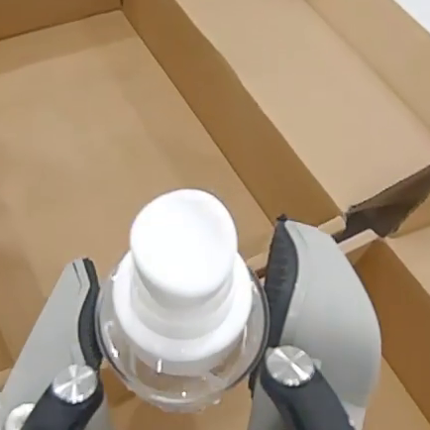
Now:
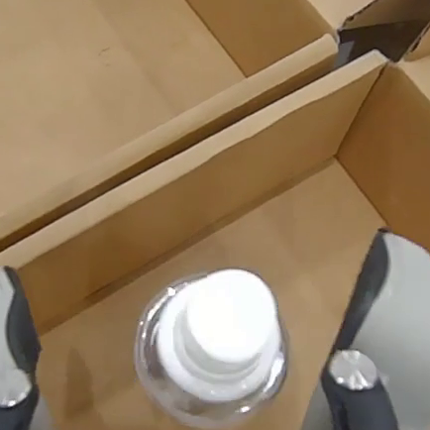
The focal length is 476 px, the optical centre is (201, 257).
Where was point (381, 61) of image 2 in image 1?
[373, 237]
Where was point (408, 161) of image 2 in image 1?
[391, 300]
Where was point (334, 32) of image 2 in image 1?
[343, 214]
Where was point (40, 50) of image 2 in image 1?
[127, 192]
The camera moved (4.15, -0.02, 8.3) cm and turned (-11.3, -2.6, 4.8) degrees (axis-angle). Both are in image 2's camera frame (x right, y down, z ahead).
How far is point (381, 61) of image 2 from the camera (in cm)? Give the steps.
In image 1: (373, 237)
Lens distortion: too large to triangulate
Depth ≈ 17.4 cm
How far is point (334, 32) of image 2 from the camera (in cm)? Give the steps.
In image 1: (343, 214)
Lens distortion: too large to triangulate
Depth ≈ 17.8 cm
